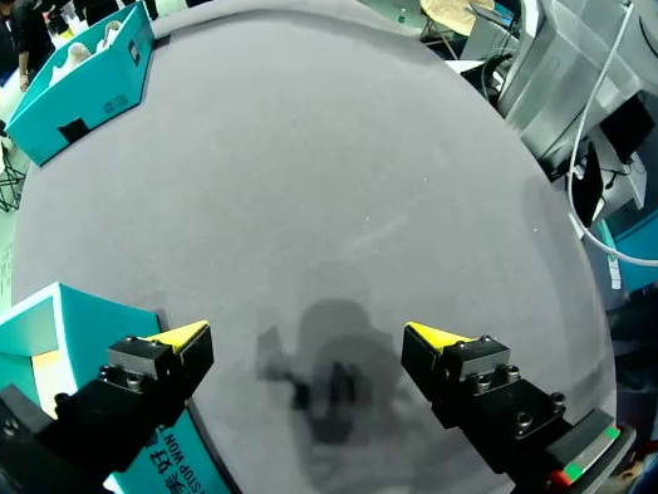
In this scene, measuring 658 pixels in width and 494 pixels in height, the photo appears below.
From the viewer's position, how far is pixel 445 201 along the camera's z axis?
304mm

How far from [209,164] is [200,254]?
12.1 cm

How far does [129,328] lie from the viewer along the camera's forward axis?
0.573 feet

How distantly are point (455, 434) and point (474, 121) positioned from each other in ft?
1.496

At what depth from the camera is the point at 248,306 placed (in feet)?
0.815

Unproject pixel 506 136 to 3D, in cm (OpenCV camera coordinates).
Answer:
(31.9, -19.0, 36.6)

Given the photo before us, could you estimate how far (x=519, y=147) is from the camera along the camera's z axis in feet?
1.181

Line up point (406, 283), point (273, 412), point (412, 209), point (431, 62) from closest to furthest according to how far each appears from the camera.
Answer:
point (273, 412)
point (406, 283)
point (412, 209)
point (431, 62)

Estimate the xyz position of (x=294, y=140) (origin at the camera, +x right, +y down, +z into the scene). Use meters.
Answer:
(-0.044, -0.137, 0.321)

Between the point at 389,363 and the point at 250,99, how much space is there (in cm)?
39.6

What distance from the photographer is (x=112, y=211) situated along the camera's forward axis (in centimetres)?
27.1

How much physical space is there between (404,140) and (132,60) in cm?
51.5

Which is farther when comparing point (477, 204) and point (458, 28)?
point (458, 28)

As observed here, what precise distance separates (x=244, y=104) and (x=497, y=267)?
0.414 metres

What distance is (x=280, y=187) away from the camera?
29.5cm

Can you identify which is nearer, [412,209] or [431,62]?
[412,209]

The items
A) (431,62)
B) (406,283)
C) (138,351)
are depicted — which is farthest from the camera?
(431,62)

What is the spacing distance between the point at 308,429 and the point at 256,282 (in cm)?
15.6

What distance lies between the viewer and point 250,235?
273 millimetres

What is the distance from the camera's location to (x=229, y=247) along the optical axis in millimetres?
267

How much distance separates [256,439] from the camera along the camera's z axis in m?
0.203

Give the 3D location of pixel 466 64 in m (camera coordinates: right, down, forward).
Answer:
(0.557, -0.710, 0.766)

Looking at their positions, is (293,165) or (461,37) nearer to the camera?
(293,165)
